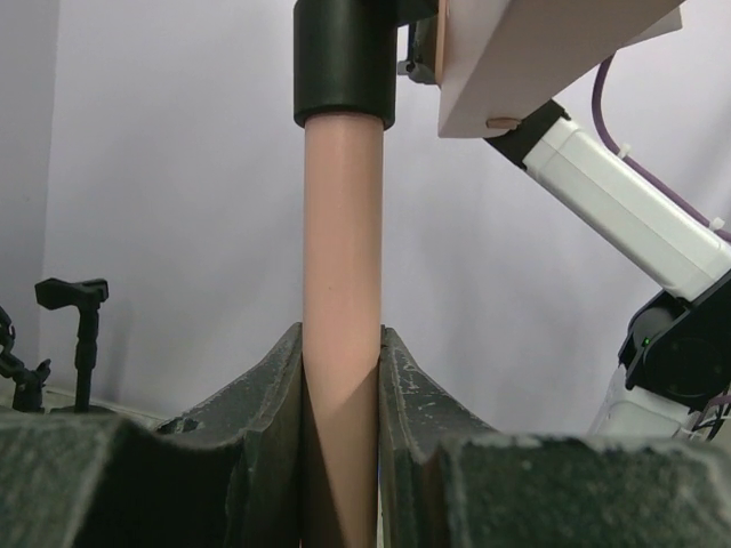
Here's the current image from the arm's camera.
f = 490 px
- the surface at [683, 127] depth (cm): 68.1
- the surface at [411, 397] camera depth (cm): 8.9
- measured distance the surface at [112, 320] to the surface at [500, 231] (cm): 60.7
